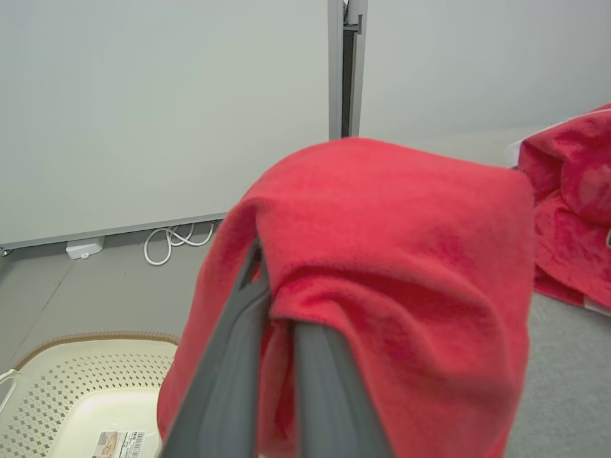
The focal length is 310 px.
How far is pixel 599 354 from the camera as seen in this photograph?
8.09 inches

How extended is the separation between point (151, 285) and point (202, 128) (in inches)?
16.05

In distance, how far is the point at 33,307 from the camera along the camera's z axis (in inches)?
27.88

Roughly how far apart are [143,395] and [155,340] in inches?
6.06

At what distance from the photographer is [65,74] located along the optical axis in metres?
0.574

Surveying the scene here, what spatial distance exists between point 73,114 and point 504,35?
93.5 centimetres

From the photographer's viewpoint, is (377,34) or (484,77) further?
(484,77)

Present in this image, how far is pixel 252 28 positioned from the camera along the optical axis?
1.930ft

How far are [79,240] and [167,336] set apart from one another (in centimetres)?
60.3

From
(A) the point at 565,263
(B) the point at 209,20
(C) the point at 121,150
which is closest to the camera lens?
(A) the point at 565,263

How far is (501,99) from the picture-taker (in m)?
0.757

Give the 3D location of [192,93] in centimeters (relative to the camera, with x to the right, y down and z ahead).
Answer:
(-24.1, -29.0, 64.0)

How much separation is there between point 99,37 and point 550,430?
0.808 meters

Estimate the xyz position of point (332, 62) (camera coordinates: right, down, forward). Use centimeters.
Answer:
(5.6, -35.0, 65.3)

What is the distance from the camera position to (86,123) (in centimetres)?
63.7

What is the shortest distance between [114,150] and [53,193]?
21.5 centimetres

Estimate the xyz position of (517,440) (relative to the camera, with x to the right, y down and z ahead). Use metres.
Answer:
(0.121, 0.121, 0.181)

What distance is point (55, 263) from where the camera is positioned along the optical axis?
0.831 metres

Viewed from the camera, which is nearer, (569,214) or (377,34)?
(569,214)

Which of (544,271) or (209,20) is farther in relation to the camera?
(209,20)

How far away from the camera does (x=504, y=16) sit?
0.641m

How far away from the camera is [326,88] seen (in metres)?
0.684

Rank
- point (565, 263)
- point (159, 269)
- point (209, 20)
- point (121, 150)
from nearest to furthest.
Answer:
point (565, 263), point (209, 20), point (121, 150), point (159, 269)
